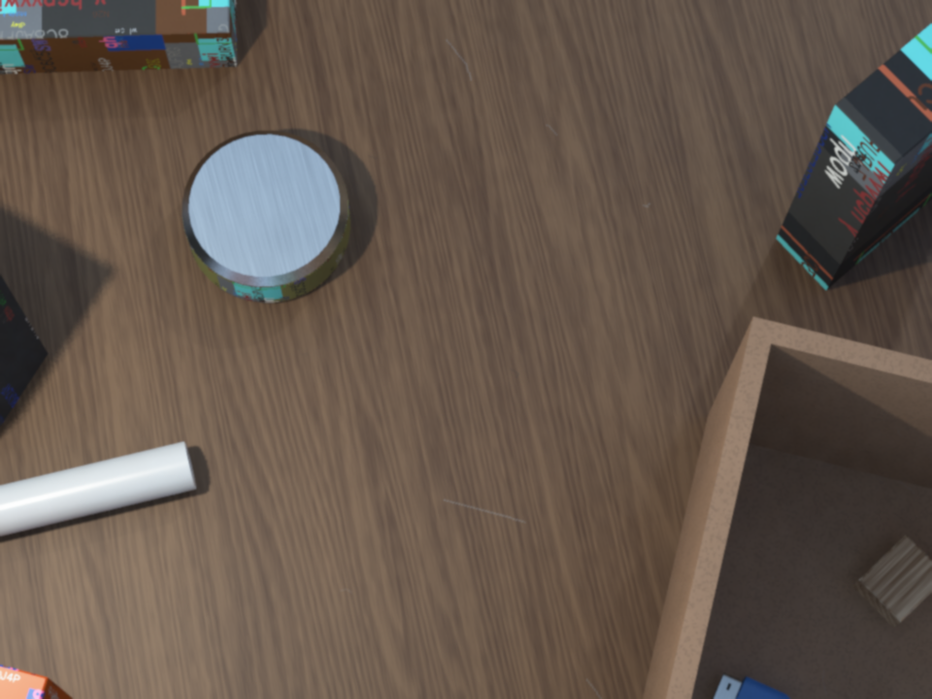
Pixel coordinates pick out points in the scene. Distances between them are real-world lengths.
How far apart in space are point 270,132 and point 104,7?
0.355ft

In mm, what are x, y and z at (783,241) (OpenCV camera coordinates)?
(166, -56, 1157)

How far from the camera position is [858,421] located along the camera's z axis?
1.047m

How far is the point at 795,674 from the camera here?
3.598 ft

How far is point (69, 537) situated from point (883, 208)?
17.10 inches

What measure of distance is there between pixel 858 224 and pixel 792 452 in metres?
0.131

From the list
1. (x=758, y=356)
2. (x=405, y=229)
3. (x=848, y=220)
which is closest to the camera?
(x=758, y=356)

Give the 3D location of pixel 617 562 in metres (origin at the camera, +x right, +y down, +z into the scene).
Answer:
(0.076, 0.107, 1.115)

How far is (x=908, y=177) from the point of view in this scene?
3.424 ft

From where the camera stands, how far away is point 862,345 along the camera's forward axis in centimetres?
97.1

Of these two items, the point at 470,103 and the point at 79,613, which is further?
the point at 470,103

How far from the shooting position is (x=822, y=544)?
3.660 feet

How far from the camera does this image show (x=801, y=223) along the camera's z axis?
1.120 metres

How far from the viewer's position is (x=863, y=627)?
1.104m

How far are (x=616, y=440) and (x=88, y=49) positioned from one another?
34.2 cm

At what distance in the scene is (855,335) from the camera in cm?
115.0

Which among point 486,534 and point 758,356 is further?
point 486,534

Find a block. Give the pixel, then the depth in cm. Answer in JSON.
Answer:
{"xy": [898, 581], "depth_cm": 109.2}
